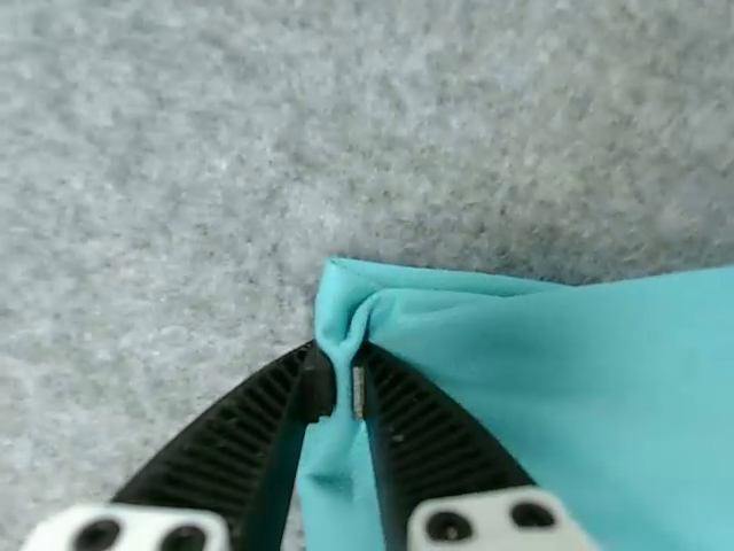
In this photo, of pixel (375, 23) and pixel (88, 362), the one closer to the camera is pixel (375, 23).
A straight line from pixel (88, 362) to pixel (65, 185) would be 4.1 centimetres long.
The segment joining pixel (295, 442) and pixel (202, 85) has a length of 7.3 centimetres.
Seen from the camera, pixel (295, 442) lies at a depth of 10.7 centimetres.
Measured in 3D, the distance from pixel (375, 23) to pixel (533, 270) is 6.3 centimetres.
